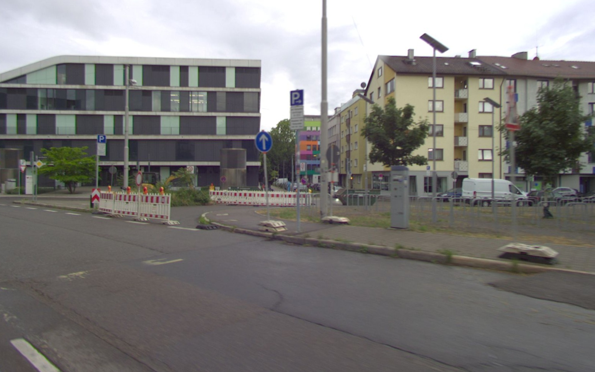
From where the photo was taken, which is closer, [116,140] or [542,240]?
[542,240]

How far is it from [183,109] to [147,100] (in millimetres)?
5310

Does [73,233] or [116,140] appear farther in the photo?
[116,140]

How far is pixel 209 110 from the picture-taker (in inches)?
2218

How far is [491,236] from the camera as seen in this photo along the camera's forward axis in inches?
441

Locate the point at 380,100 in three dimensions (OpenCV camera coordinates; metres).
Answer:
(10.59, -10.74, 49.47)

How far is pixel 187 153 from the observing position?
5383 cm

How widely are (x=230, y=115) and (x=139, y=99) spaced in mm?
13518

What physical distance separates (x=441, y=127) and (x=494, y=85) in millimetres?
8058

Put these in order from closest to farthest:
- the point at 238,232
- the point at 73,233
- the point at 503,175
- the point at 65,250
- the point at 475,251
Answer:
the point at 475,251
the point at 65,250
the point at 238,232
the point at 73,233
the point at 503,175

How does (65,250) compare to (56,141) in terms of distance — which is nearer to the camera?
(65,250)

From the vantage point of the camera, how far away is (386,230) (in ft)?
41.1

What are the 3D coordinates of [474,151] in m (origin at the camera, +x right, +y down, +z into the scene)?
(20.72, -3.90, 45.73)

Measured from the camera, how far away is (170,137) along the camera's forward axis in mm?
55754

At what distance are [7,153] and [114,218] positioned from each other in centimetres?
4944

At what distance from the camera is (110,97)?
179 feet

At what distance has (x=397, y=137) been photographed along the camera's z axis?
17378 mm

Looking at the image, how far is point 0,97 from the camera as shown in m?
52.8

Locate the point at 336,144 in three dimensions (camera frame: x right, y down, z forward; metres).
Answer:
(7.81, -8.15, 77.67)

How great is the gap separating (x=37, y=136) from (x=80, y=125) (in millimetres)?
6140

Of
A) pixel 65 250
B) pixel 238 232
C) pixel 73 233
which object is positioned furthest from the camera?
pixel 73 233

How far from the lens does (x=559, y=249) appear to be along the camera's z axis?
324 inches

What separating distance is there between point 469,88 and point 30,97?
59158 millimetres
